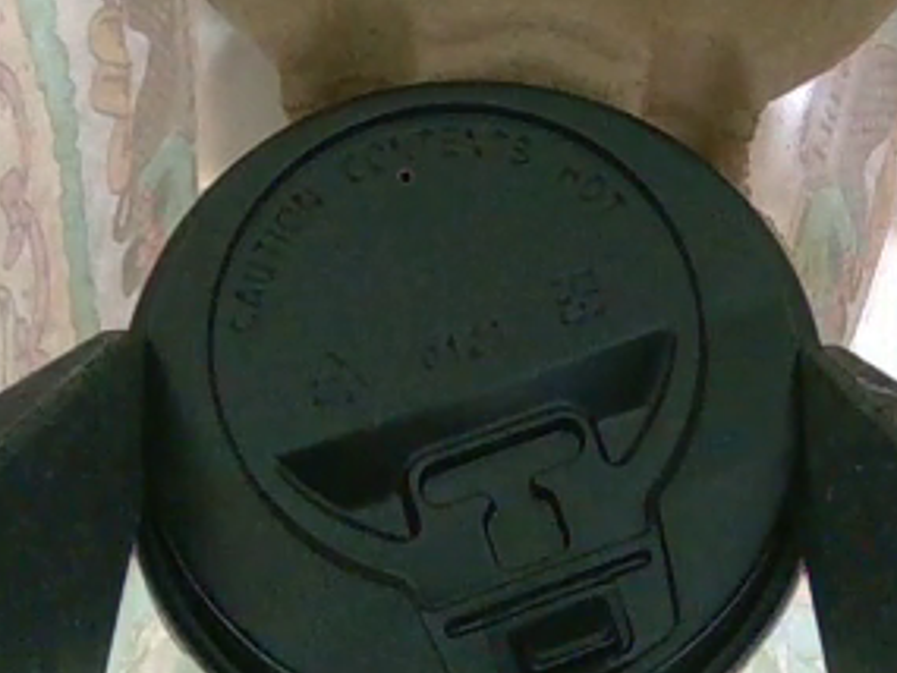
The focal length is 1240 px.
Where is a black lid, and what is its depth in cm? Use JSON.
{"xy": [473, 338], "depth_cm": 13.7}
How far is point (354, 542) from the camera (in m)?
0.129
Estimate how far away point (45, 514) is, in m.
0.110
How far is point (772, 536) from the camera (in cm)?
12.9
